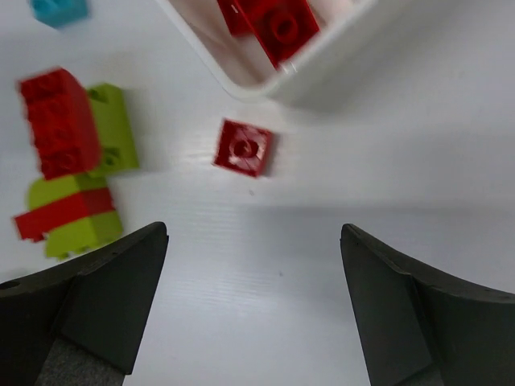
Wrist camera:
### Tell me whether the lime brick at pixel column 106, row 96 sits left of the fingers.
Yes.

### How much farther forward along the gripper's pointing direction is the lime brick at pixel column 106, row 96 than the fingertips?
11.1 centimetres.

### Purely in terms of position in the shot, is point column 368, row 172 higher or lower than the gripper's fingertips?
Higher.

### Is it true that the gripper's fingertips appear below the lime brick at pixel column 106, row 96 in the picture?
Yes.

